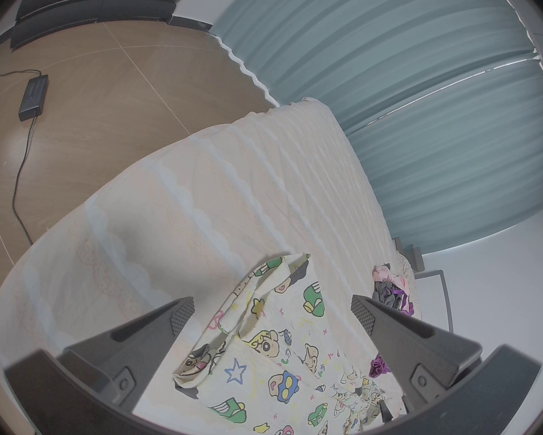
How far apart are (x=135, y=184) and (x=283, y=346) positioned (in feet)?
0.71

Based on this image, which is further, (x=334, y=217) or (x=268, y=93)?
(x=268, y=93)

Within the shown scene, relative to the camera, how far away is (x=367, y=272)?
0.49m

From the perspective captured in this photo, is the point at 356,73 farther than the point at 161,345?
Yes

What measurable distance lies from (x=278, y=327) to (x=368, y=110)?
152.1 cm

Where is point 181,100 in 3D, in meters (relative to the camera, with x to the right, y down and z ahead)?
(-0.448, -0.581, 0.662)

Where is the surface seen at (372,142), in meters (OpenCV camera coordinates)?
(0.848, -0.630, 1.201)

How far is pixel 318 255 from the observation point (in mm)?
294

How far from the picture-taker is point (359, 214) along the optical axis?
1.948 ft

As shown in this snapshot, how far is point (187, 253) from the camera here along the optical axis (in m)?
0.14

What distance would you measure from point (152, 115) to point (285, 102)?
1194 millimetres

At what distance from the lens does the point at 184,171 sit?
0.16 metres

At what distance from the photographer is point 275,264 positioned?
0.19 m

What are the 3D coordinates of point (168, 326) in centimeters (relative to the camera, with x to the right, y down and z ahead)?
(-5.1, 5.3, 6.5)

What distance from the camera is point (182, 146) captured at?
0.582 feet

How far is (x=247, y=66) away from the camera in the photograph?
3.995ft

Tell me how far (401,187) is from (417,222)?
49.0 centimetres

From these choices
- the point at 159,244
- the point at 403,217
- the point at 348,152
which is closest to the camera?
the point at 159,244

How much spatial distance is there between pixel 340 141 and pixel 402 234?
1.54 metres

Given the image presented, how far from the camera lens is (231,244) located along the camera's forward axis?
0.575 ft

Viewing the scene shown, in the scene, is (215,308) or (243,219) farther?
(243,219)

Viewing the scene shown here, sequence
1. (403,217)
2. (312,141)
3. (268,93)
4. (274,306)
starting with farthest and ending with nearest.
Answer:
(403,217) > (268,93) > (312,141) > (274,306)

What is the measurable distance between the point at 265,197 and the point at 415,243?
7.442 ft
